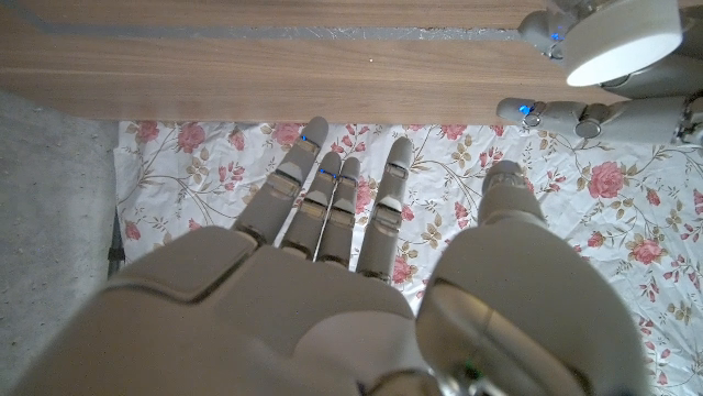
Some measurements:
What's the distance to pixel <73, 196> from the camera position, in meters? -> 0.486 m
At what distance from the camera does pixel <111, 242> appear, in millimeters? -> 527 mm
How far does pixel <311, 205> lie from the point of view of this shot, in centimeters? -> 13.6 cm
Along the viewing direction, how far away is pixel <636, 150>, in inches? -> 22.0 in
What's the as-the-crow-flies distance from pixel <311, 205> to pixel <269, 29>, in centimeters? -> 23.3 cm
